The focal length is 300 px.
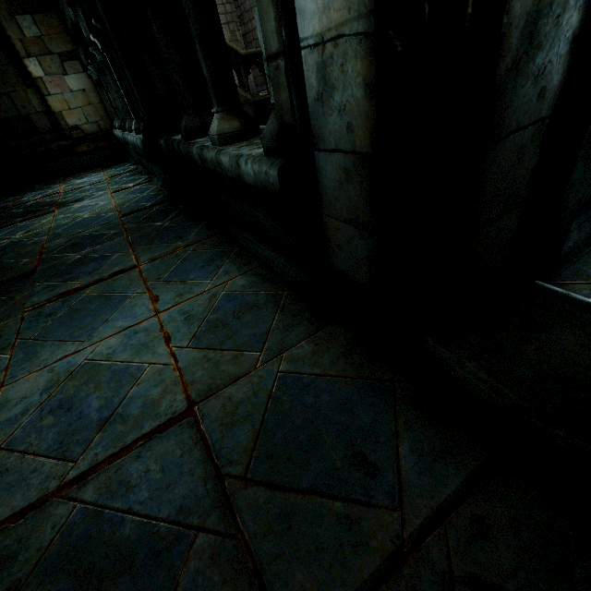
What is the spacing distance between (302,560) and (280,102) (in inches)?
72.2

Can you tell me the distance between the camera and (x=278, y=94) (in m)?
1.42

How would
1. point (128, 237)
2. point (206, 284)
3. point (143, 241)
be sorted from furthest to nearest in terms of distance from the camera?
1. point (128, 237)
2. point (143, 241)
3. point (206, 284)

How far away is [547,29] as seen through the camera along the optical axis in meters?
0.87

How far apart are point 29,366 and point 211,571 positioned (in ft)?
6.04

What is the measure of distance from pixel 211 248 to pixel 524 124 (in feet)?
8.10

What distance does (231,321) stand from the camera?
1.94 m

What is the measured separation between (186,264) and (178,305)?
2.10 ft

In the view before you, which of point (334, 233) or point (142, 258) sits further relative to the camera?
point (142, 258)

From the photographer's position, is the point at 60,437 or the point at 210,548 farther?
the point at 60,437

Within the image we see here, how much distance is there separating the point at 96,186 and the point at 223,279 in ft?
20.9

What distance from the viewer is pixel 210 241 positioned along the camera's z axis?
120 inches

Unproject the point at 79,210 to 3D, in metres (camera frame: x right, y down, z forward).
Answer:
(-3.74, -1.48, 5.12)

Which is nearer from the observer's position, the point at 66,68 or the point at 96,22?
the point at 96,22

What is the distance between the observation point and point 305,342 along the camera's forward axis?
5.38ft

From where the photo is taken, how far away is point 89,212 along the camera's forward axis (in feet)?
15.9

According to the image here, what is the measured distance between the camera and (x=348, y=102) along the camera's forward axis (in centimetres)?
109

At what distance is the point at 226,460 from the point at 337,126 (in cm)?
143

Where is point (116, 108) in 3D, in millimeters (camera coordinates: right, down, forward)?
(-3635, -3804, 6012)

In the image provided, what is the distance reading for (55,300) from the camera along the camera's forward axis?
262cm

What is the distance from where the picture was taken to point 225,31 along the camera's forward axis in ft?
44.7

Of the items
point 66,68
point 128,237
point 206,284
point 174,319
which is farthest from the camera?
point 66,68

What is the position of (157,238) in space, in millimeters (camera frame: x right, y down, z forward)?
(-1540, -634, 3297)
